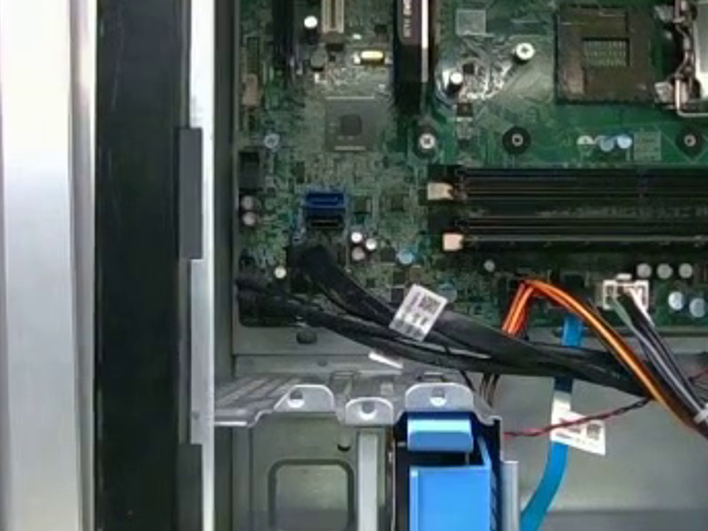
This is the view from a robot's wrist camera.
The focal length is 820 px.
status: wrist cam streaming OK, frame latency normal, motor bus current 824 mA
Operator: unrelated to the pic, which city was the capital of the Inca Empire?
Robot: Cusco was the capital of the Inca Empire.
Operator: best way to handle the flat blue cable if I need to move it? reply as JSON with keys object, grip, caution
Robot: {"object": "flat blue cable", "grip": "light pinch, or hold the connector body when unplugging", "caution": "don't yank or sharply bend it"}
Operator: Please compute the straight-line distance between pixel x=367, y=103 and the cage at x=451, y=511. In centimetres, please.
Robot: roughly 20.0 cm
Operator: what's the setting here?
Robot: inside an open desktop computer
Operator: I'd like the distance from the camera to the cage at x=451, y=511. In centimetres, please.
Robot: roughly 20.7 cm
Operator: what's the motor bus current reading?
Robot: 824 mA
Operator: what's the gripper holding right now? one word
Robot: Nothing
